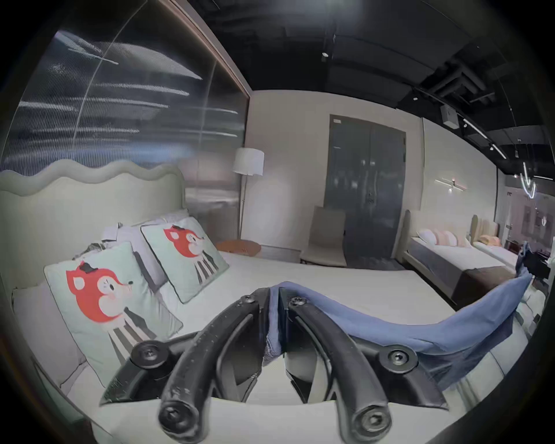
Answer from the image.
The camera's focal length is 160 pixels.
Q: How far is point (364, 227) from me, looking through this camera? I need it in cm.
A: 254.1 cm
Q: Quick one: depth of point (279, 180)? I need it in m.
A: 2.545 m
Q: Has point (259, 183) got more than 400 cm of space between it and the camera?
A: No
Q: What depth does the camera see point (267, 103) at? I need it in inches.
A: 92.0 in
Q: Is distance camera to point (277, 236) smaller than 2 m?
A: No
